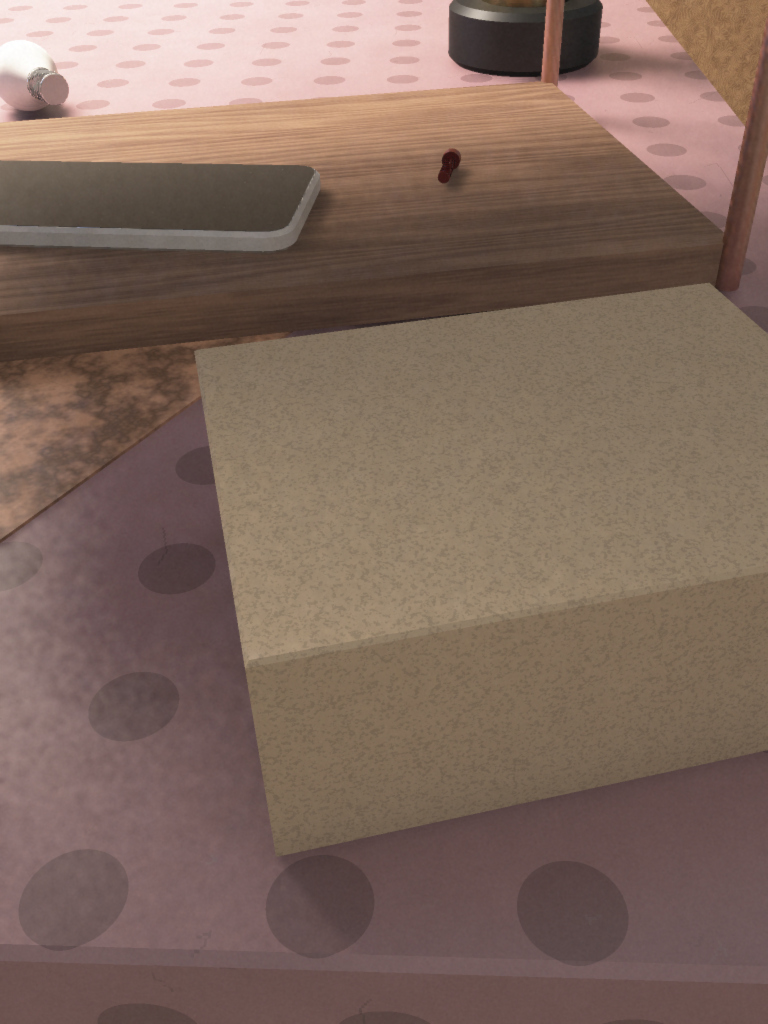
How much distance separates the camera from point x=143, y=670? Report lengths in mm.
220 millimeters
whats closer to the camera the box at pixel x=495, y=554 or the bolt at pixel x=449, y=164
The box
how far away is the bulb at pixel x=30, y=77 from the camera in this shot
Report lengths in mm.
531 millimeters
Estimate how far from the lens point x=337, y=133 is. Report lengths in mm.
459 millimeters
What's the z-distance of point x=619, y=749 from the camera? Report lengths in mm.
185 millimeters
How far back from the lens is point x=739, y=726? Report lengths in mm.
190 millimeters
